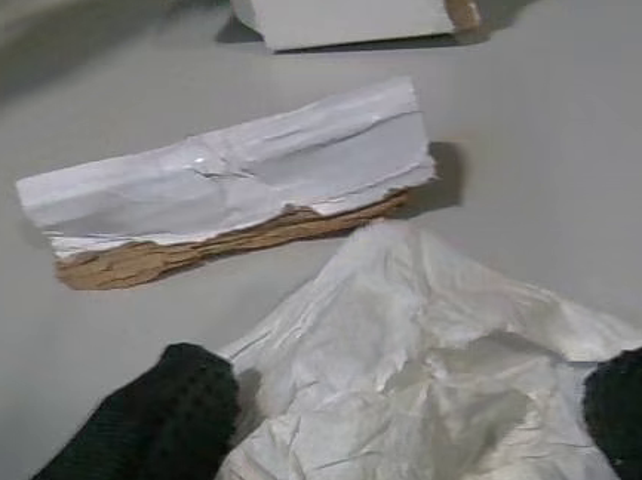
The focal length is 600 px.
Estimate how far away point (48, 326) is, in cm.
14.3
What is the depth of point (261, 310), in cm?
13.8
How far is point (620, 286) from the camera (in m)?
0.122
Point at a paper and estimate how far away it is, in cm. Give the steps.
Position in the image: (332, 156)
Opposite edges: (44, 233), (425, 131)
Apparent span = sqrt((425 - 44)^2 + (233 - 131)^2) = 394 px
Real span: about 9.4 cm
Distance from the camera = focal length * real span / apparent span = 600 * 9.4 / 394 = 14.3 cm
